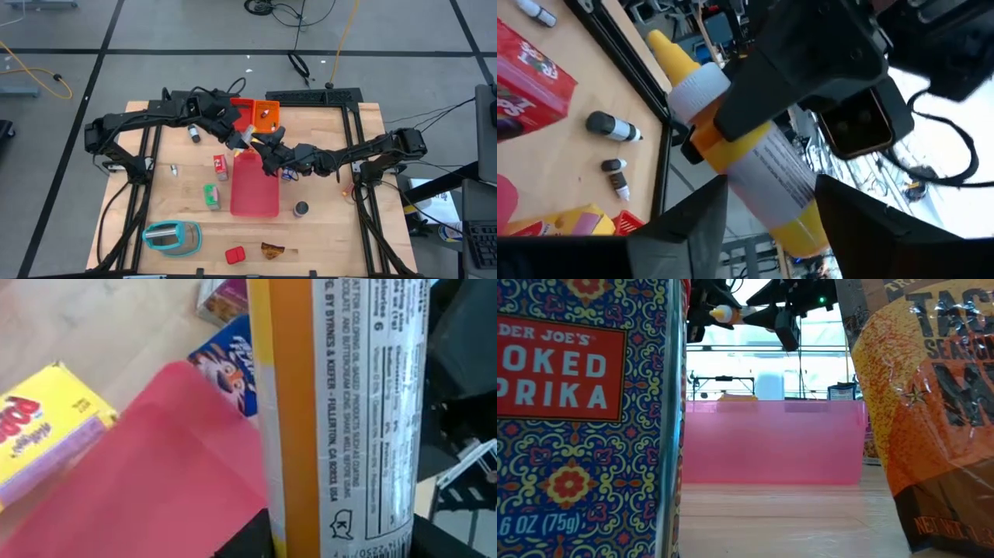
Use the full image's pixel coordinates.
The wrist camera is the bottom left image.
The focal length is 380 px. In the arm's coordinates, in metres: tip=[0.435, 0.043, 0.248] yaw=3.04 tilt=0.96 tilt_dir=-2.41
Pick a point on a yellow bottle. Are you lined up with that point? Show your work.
Yellow bottle: pixel (333, 417)
Going straight down, the gripper lands at: (85, 553)
Error right in the image ≈ -0.037 m (measured in the arm's xy plane; from this camera angle, the point appears right of the landing spot)
Error up in the image ≈ 0.012 m
Image right, in the arm's axes = (cos(yaw), sin(yaw)) = (cos(3.04), sin(3.04)) = (-0.995, 0.101)
Image up, in the arm's axes = (-sin(yaw), cos(yaw)) = (-0.101, -0.995)
Move = error right × image right + error up × image up = -0.037 × (-0.995, 0.101) + 0.012 × (-0.101, -0.995) = (0.036, -0.016) m
Goal = tip + move = (0.435, 0.043) + (0.036, -0.016) = (0.471, 0.027) m
Length of the move = √(0.036² + (-0.016)²) = 0.039 m
Lined up (within 0.02 m)? 0.039 ≥ 0.02, so no
